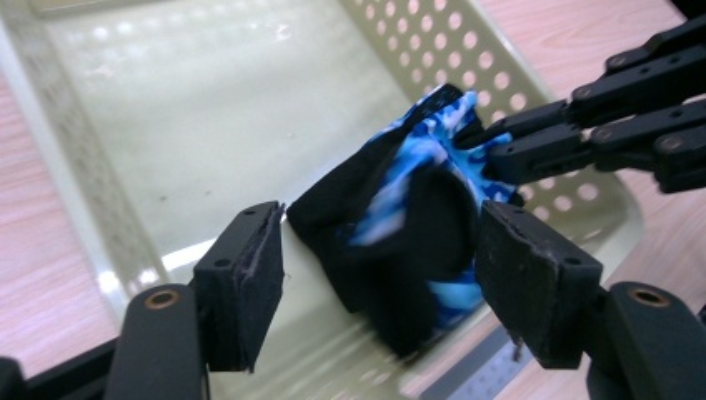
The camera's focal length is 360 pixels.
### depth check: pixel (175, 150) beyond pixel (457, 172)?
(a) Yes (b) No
a

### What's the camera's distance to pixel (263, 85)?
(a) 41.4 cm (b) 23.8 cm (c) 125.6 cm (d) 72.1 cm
b

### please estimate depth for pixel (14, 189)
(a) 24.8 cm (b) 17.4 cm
b

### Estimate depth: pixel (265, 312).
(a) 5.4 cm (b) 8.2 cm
b

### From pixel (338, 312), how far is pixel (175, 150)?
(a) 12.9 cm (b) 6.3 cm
a

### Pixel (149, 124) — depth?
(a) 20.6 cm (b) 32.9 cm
a

